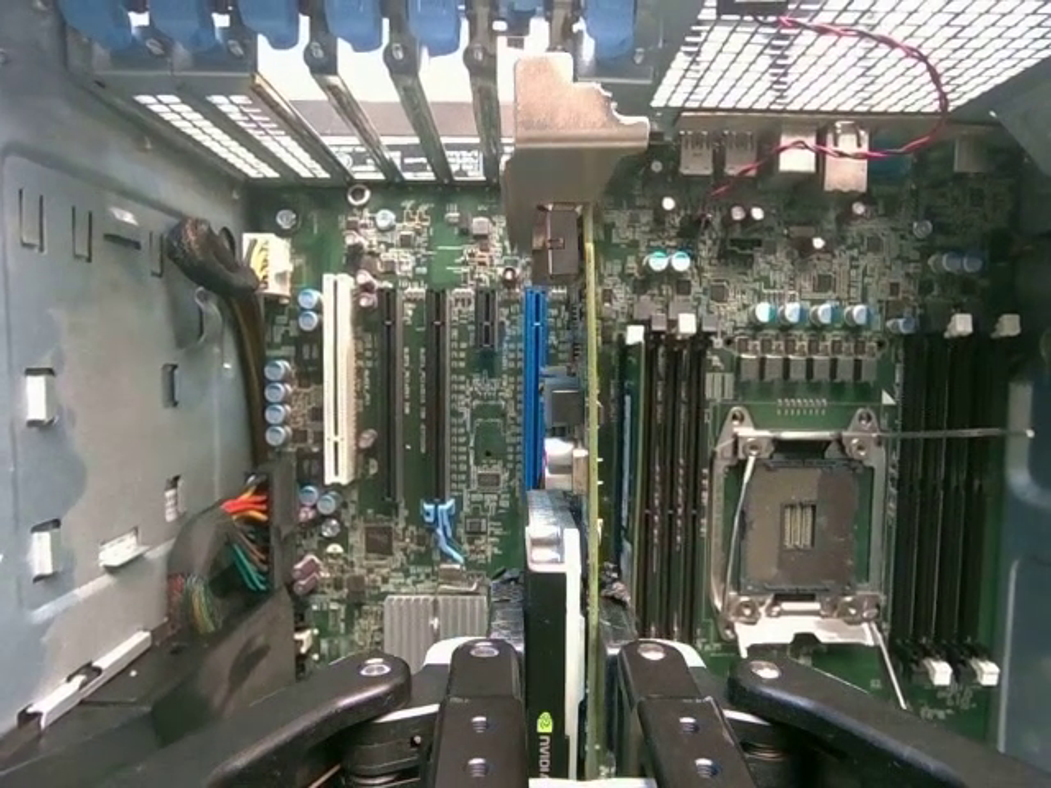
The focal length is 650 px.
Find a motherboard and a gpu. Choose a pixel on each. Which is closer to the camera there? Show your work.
Motherboard: pixel (460, 427), depth ~ 27.9 cm
Gpu: pixel (567, 608), depth ~ 12.2 cm
Comparison: 12.2 < 27.9
Closer: gpu
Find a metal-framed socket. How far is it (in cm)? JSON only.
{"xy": [797, 526], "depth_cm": 28.1}
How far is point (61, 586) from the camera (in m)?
0.165
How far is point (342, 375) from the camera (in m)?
0.264
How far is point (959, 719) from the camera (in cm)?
28.9
